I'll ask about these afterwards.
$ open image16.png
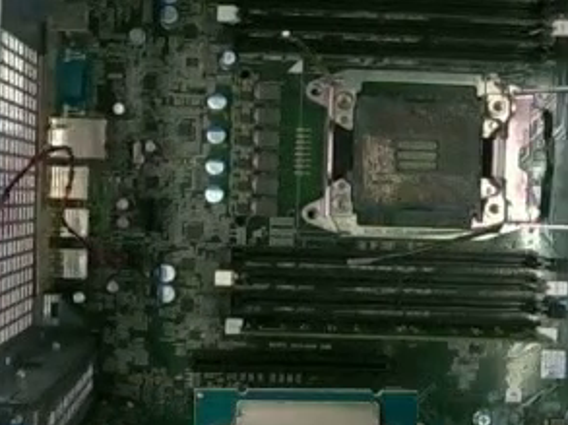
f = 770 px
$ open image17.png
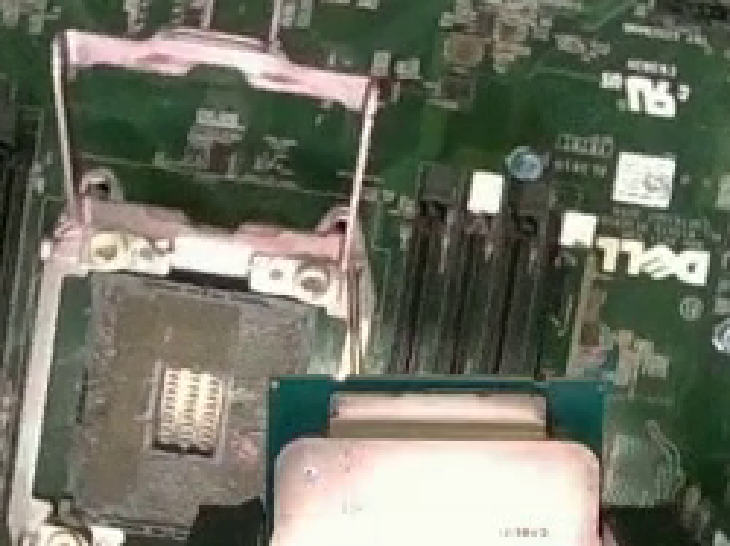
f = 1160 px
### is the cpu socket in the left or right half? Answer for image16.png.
Right.

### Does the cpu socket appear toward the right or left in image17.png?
Left.

